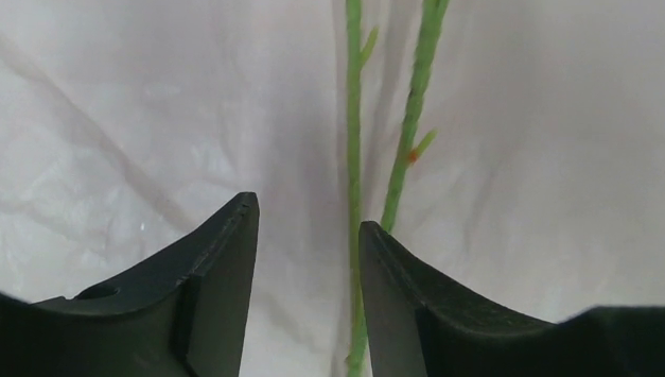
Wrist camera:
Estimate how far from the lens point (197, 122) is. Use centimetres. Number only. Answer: 17.8
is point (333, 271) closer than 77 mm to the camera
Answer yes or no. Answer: No.
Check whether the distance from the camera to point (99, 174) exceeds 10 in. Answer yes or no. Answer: No.
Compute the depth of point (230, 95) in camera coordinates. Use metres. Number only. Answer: 0.177
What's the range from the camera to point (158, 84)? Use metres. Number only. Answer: 0.175
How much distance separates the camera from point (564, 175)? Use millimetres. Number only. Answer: 188
